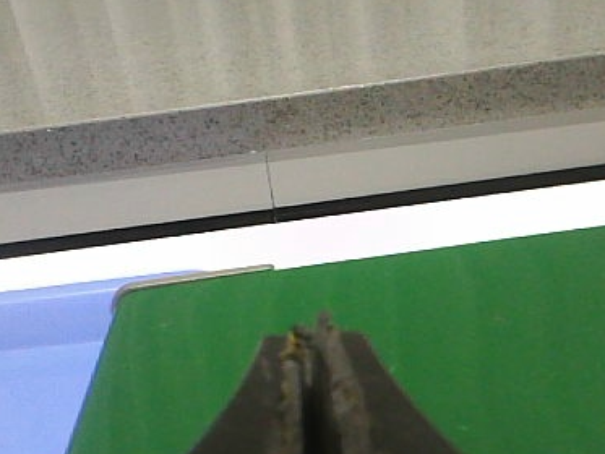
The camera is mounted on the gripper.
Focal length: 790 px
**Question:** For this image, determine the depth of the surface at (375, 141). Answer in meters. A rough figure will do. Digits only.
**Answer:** 0.56

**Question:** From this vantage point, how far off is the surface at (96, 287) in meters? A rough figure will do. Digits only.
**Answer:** 0.46

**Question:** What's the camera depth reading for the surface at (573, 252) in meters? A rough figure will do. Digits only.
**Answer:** 0.36

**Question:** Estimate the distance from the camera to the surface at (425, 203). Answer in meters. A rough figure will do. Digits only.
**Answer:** 0.59

